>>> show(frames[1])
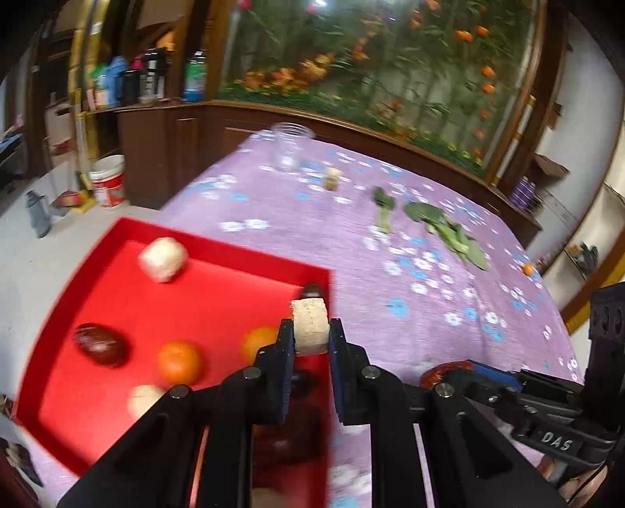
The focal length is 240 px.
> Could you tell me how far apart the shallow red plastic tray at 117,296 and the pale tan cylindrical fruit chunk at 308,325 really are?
18.8 cm
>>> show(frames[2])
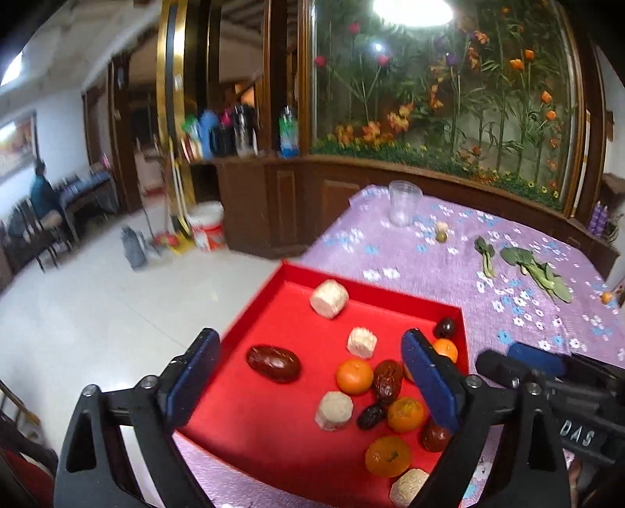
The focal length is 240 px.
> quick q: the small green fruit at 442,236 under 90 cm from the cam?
yep
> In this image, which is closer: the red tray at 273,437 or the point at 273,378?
the red tray at 273,437
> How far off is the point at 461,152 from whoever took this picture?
107.6 cm
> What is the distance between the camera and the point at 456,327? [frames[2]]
23.4 cm
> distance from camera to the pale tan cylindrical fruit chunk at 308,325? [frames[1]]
11.2 cm
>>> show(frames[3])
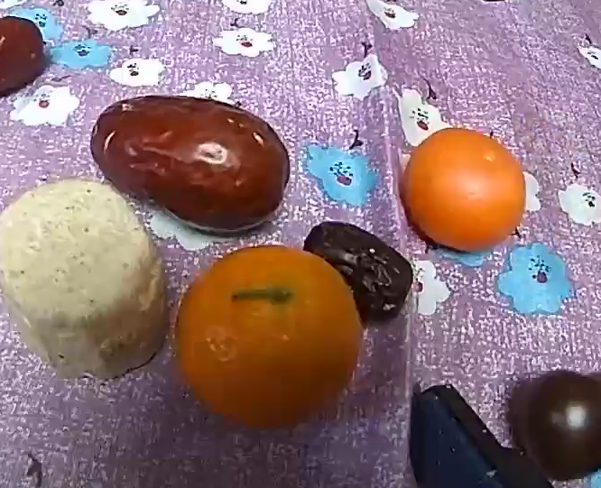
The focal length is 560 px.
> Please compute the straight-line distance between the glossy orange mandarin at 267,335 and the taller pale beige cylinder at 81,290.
3.3 cm
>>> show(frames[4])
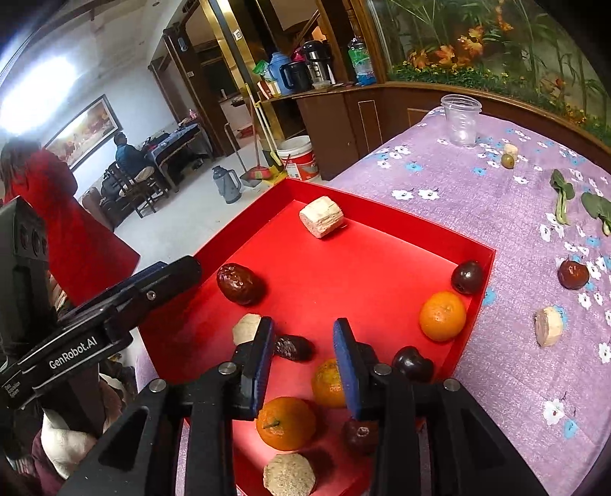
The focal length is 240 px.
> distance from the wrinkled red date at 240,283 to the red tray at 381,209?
13.9 cm
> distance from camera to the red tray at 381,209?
19.7 cm
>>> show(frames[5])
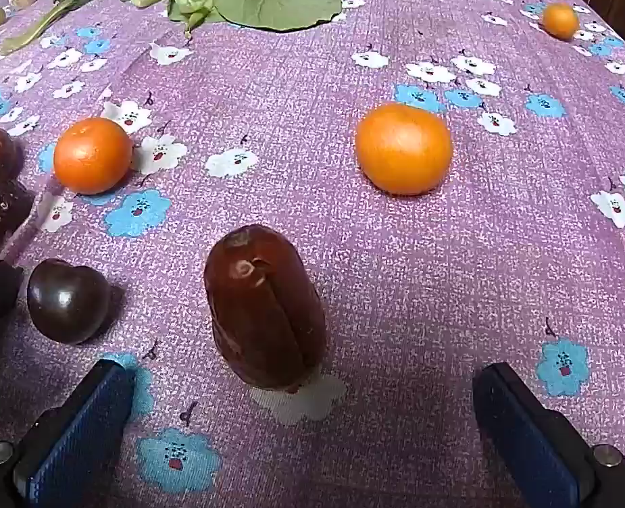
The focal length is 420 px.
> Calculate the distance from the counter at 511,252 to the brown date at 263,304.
10.2 cm
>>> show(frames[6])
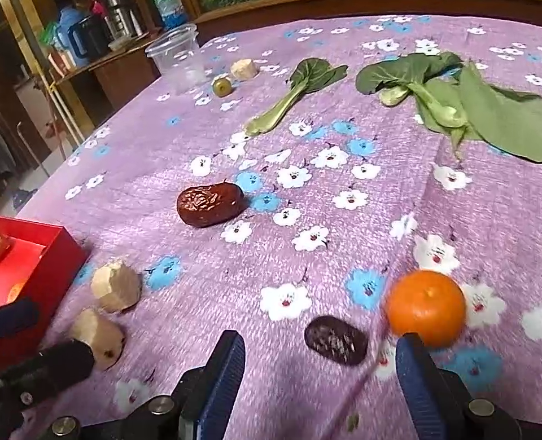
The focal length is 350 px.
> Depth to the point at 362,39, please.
41.9 cm
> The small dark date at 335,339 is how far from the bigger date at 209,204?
12.3 cm
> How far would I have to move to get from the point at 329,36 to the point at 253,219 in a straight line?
37.8 cm
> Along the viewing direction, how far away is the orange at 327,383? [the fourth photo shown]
12.2 cm
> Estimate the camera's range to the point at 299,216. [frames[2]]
161.2 cm
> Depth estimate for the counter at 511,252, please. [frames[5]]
14.1 cm
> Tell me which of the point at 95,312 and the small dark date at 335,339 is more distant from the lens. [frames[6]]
the point at 95,312
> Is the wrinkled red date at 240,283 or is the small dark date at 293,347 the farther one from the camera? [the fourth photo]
the wrinkled red date
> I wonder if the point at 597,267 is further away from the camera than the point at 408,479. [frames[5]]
yep
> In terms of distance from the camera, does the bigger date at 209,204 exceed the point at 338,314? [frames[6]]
yep
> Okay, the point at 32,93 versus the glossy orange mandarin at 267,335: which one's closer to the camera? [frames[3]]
the glossy orange mandarin at 267,335
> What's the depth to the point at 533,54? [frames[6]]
30.7 cm
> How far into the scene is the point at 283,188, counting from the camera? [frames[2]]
147.9 cm
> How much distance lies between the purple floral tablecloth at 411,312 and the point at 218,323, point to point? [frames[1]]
20.8 cm
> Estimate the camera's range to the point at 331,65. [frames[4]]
116.0 cm
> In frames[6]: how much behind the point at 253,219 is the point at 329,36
24.3 cm
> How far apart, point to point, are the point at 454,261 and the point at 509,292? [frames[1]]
15.7 cm
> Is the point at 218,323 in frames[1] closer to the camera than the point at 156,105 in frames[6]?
yep
